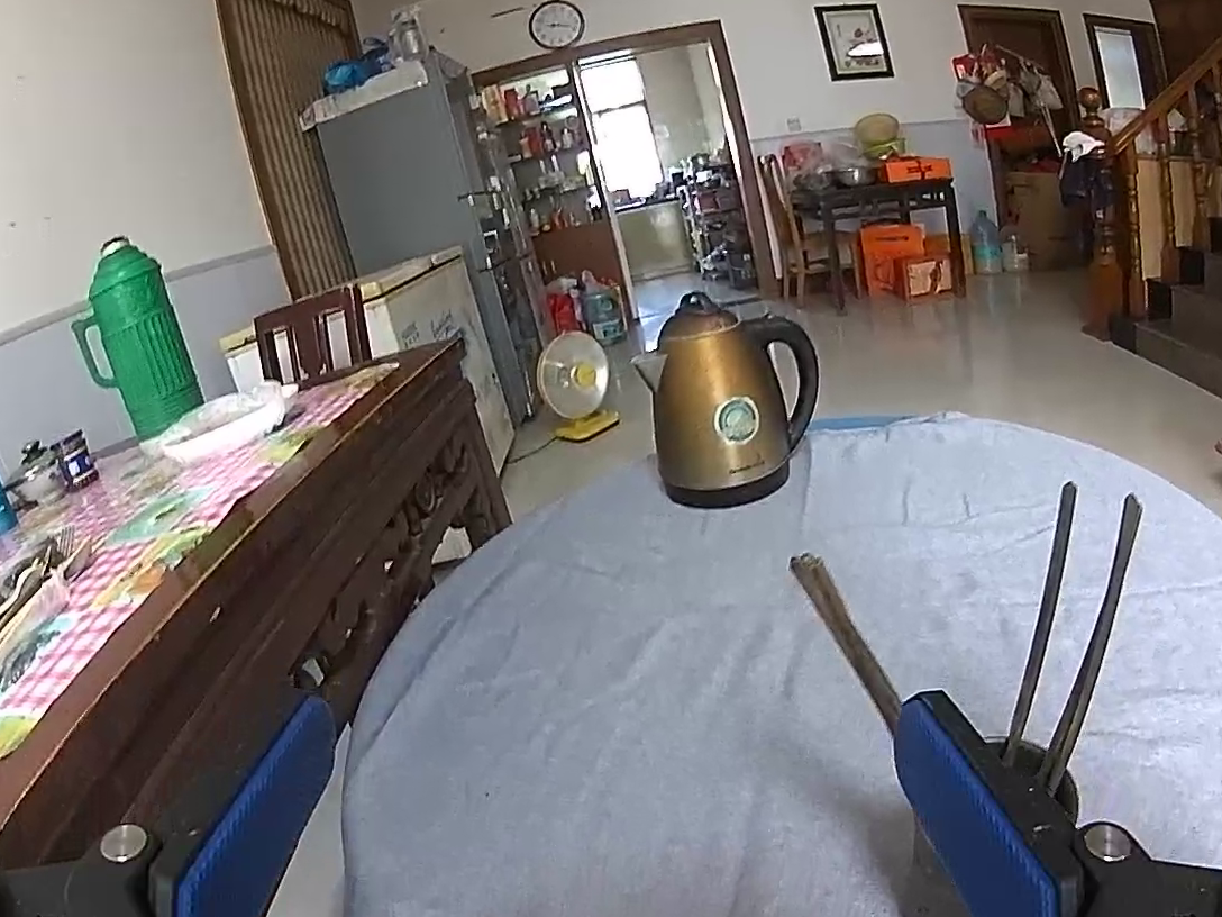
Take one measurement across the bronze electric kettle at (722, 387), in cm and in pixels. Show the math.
Physical span ~ 22.1 cm
Edge pixels: (687, 505), (743, 320)
Apparent span = sqrt((743 - 687)**2 + (505 - 320)**2) = 193 px
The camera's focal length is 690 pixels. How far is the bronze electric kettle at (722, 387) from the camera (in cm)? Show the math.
Depth = focal length * physical span / apparent span = 690 * 22.1 / 193 = 79.0 cm
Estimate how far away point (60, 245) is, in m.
1.210
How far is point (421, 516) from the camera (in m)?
0.874
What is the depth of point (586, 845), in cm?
40.9
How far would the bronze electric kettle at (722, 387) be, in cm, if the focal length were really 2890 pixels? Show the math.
Depth = focal length * physical span / apparent span = 2890 * 22.1 / 193 = 330.9 cm
